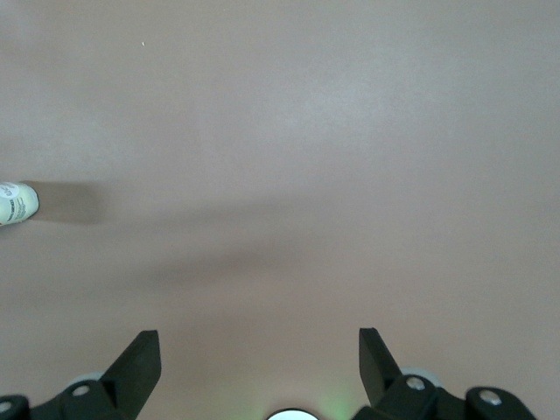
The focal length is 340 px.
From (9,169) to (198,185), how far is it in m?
0.36

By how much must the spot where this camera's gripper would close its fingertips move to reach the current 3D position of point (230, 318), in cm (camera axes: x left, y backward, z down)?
(9.4, -52.0, 15.8)

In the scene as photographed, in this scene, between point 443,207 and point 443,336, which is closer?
point 443,207

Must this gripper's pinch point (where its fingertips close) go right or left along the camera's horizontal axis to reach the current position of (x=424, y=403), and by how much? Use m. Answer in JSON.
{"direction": "right", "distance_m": 0.051}

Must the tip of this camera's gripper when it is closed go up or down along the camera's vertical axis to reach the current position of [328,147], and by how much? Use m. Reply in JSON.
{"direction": "up", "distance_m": 0.176}

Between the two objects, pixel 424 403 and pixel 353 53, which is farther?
pixel 353 53

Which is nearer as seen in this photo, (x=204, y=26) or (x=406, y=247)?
(x=204, y=26)

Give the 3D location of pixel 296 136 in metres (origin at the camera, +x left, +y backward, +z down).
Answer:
(-0.025, -0.611, -0.136)

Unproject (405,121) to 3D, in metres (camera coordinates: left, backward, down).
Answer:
(-0.220, -0.601, -0.161)

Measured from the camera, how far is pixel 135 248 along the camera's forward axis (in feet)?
2.17

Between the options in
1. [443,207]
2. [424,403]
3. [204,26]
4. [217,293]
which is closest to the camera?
[424,403]

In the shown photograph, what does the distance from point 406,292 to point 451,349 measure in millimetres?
159

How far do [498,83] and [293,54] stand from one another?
36.0 centimetres

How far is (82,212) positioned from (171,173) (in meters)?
0.19

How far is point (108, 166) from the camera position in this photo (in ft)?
2.07

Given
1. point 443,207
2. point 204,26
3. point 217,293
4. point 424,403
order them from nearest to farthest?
point 424,403
point 204,26
point 443,207
point 217,293

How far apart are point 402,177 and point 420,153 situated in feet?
0.17

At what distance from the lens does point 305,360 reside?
69.7 centimetres

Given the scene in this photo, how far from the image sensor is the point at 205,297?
67.6cm

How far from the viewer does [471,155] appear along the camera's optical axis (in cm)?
61.0

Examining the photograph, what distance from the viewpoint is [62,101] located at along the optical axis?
61.0 cm

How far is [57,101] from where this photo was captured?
61.0 centimetres

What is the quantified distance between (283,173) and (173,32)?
30.9 cm

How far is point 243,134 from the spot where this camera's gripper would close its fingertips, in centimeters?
49.5

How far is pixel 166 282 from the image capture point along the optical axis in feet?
2.20

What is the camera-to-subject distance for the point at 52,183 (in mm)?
639

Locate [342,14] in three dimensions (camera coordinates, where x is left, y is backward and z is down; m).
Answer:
(-0.102, -0.569, -0.334)
